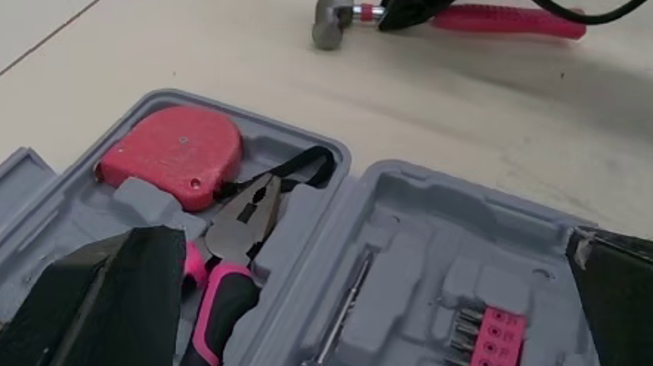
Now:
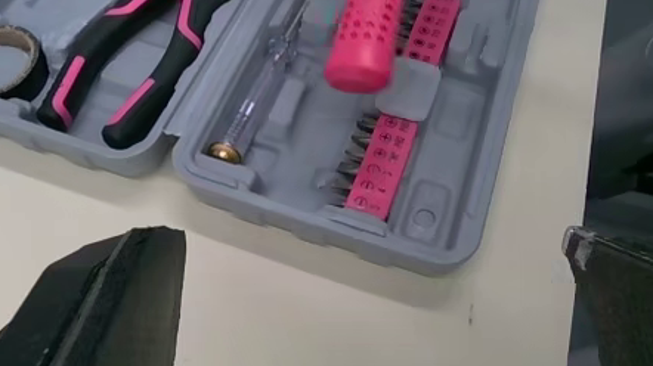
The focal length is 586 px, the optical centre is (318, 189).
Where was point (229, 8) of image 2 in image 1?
[255, 317]
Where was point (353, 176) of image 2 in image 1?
out of view
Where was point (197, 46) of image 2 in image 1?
out of view
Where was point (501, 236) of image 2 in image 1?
out of view
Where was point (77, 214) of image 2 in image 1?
out of view
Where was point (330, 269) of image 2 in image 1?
out of view
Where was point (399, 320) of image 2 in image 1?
out of view
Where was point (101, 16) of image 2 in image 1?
hidden
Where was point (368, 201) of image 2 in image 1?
out of view
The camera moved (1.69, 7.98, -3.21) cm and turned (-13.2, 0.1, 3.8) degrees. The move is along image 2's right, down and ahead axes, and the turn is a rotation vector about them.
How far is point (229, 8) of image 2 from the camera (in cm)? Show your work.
Match in image 1: (255, 317)
Lens distortion: small
Without the rotation = (255, 317) rotated by (13.2, -0.1, -3.8) degrees = (259, 184)
Disparity in y = 184 - 8 = 176 px
Pixels from centre = 184 - 189 = -5 px
Depth = (focal length * move down - pixels from centre * move ahead) / disparity = (586 * 7.98 - (-5) * (-3.21)) / 176 = (4676.28 - 16.05) / 176 = 4660.23 / 176 = 26.5 cm
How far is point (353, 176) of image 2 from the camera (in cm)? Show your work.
Match in image 1: out of view, so can't triangulate
Depth by eye ≈ 22.4 cm
